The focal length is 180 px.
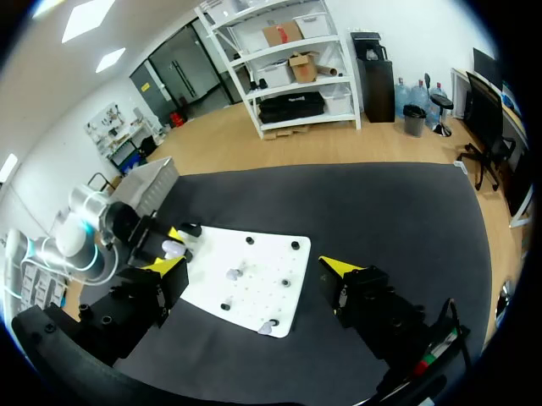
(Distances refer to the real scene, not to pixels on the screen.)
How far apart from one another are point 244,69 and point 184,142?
1836 mm

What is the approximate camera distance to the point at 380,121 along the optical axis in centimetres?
151.5

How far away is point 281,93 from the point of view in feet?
6.237

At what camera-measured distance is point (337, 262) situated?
9.2 centimetres

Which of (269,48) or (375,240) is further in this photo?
(269,48)

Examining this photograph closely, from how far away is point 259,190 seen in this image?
396 mm

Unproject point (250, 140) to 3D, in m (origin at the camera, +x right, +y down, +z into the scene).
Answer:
(-0.116, -0.710, 2.164)

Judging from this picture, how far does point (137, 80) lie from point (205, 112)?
2.151 metres

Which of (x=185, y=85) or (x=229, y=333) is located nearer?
(x=229, y=333)

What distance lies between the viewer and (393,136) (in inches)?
52.62

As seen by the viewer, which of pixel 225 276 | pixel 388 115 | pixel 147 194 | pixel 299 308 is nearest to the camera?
pixel 299 308

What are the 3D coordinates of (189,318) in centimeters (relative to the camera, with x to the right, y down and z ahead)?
(-12.4, 21.4, 24.6)

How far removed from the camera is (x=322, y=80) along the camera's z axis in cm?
131.5

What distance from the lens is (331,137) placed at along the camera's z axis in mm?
1650

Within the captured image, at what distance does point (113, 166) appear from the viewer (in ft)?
9.653

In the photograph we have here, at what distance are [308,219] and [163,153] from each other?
3800 mm

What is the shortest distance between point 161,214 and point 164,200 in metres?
0.065

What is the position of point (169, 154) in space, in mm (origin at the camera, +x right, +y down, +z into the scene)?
(-1712, -829, 3058)

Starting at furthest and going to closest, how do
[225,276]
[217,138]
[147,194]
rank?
[217,138], [147,194], [225,276]

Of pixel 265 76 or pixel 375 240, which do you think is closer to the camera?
pixel 375 240

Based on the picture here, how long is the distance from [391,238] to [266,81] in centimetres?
177.1

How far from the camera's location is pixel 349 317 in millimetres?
64

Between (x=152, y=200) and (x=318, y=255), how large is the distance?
488mm
